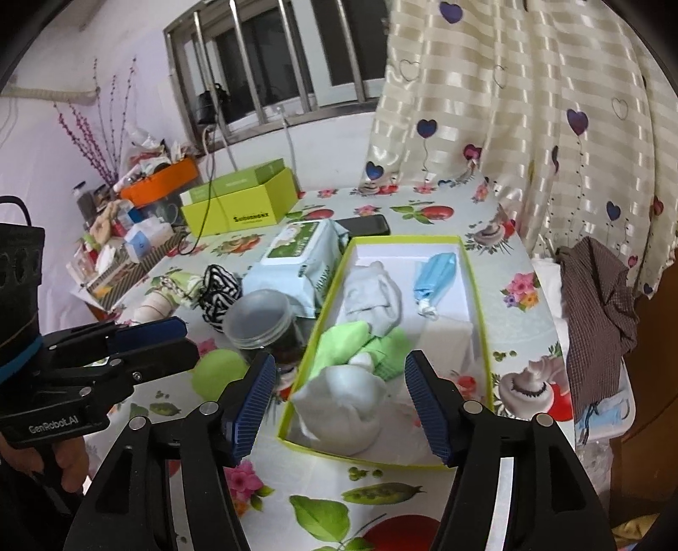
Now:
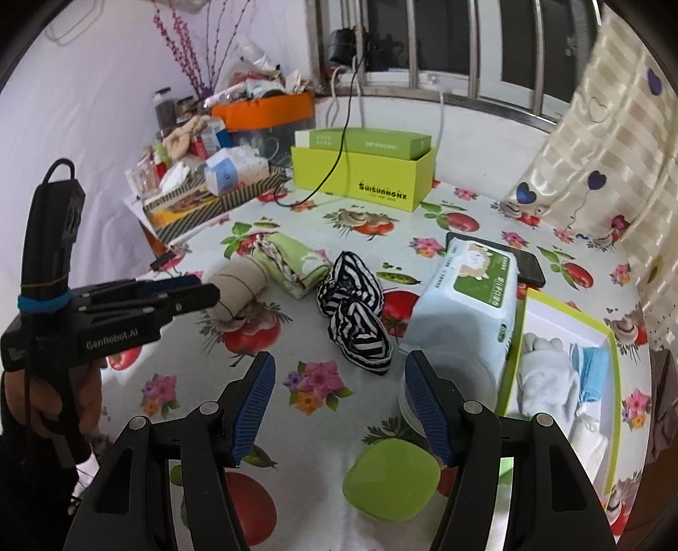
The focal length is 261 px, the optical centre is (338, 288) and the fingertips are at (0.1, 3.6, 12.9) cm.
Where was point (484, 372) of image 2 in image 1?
[287, 300]
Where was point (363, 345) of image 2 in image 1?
[220, 316]
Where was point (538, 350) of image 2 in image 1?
[350, 274]
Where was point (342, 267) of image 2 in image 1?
[211, 277]
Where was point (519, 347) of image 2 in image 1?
[334, 279]
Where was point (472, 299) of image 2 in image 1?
[279, 258]
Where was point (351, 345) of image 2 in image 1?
[214, 319]
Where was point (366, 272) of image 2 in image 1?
[226, 274]
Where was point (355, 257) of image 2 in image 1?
[218, 267]
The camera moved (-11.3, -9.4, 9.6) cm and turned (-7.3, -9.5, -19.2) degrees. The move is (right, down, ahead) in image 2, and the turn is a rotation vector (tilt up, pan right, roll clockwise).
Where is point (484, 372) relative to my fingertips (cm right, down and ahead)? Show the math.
In image 1: (287, 300)
Lens distortion: too large to triangulate
Estimated depth ≈ 15.6 cm
Right of the camera ≈ 10.3 cm
Down from the camera ≈ 5.9 cm
Offset = (right, down, depth) - fingertips = (10.3, 5.9, 15.6) - (0.1, 3.6, 12.9) = (10.2, 2.3, 2.7) cm
Between the fingers? no
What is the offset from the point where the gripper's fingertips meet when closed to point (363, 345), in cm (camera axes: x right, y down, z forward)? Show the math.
In image 1: (220, 316)
Lens distortion: small
Corrected for the turn = (220, 316) rotated by (7.3, 9.5, 19.2) degrees = (271, 251)
Parallax in y = 251 - 345 = -94 px
Pixels from centre = 251 - 288 = -37 px
Depth = (focal length * move down - pixels from centre * move ahead) / parallax = (261 * (-9.4) - (-37) * 9.6) / (-94) = (-2453.4 - (-355.2)) / (-94) = -2098.2 / (-94) = 22.3 cm
Right of the camera = (x - centre x) * depth / focal length = (363 - 338) * 22.3 / 261 = 2.1 cm
Down from the camera = (y - centre y) * depth / focal length = (345 - 288) * 22.3 / 261 = 4.9 cm
Offset = (right, down, depth) - fingertips = (2.1, 4.9, 22.3) - (0.1, 3.6, 12.9) = (2.0, 1.3, 9.4) cm
Between the fingers? no
